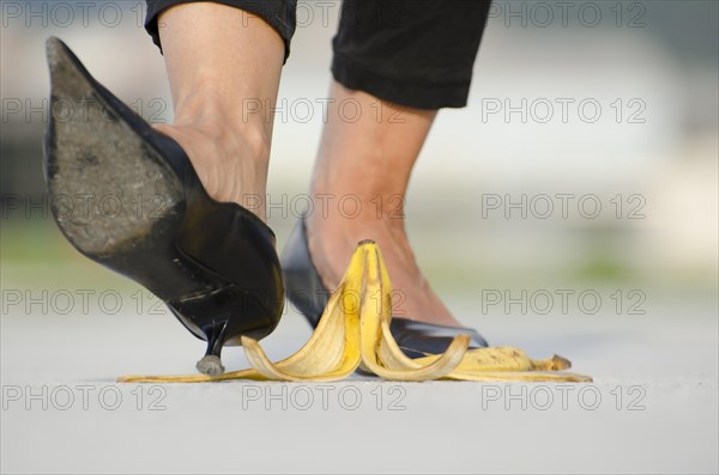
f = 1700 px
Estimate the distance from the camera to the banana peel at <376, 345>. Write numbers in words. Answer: One hundred eight centimetres
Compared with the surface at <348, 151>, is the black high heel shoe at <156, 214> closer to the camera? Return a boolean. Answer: True
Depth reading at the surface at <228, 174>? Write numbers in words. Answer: One hundred four centimetres
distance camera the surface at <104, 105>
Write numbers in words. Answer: Ninety-five centimetres
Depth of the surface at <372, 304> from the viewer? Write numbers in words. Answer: One hundred eight centimetres
